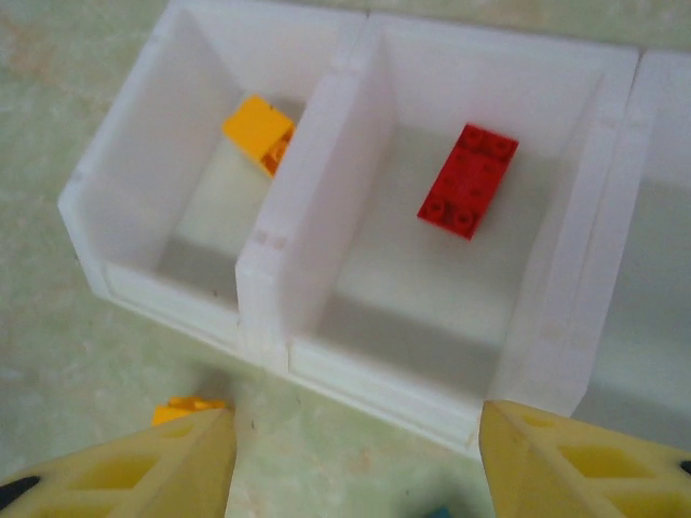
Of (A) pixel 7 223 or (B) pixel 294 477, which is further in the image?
(A) pixel 7 223

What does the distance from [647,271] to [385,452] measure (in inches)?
6.55

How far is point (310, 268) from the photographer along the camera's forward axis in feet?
0.682

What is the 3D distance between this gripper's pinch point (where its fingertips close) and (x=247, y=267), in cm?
10.5

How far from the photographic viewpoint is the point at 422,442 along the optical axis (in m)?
0.219

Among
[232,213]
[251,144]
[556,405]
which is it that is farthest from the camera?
[232,213]

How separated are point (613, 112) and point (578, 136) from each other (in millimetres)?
22

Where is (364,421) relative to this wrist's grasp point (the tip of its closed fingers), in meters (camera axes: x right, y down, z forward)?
(0.007, 0.052, 0.136)

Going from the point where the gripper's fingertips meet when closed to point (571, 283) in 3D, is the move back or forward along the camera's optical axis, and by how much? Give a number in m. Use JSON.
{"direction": "forward", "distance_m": 0.060}

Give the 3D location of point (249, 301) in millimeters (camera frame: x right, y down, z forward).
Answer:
(-45, 19, 190)

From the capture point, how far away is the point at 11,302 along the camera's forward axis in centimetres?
30.0

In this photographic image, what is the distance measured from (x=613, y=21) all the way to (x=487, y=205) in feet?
0.526

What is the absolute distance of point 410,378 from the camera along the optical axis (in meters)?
0.192

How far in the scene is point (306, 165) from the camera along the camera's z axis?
0.190m

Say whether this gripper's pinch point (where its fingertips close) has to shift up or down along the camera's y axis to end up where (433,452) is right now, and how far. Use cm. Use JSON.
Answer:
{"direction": "down", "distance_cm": 6.4}

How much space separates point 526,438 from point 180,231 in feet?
0.861

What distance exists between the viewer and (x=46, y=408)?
0.270 m

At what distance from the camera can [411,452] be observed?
21.9 centimetres

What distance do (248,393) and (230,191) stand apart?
0.436 feet

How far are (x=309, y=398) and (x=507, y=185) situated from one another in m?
0.169

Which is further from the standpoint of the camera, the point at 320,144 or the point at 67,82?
the point at 67,82

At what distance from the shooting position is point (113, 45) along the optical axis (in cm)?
35.4

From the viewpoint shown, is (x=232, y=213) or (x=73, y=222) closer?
(x=73, y=222)

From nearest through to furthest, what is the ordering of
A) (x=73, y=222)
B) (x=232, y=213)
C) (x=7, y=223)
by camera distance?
(x=73, y=222), (x=232, y=213), (x=7, y=223)

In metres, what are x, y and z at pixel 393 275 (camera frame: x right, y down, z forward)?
(0.026, 0.009, 0.245)

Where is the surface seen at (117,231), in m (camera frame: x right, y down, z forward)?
(-0.135, -0.017, 0.244)

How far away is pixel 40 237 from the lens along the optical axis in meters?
0.311
